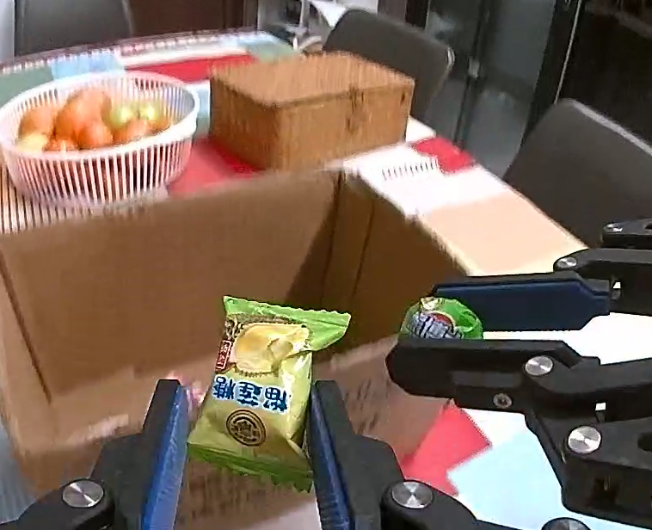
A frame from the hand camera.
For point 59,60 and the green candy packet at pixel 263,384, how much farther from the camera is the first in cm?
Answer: 83.7 centimetres
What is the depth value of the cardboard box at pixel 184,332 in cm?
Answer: 36.7 centimetres
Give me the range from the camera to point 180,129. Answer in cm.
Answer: 54.2 centimetres
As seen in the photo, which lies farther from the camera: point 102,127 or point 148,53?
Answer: point 148,53
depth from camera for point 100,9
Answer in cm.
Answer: 144.3 centimetres
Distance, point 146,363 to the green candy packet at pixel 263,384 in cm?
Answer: 27.6 centimetres
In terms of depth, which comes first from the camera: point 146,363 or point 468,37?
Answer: point 146,363
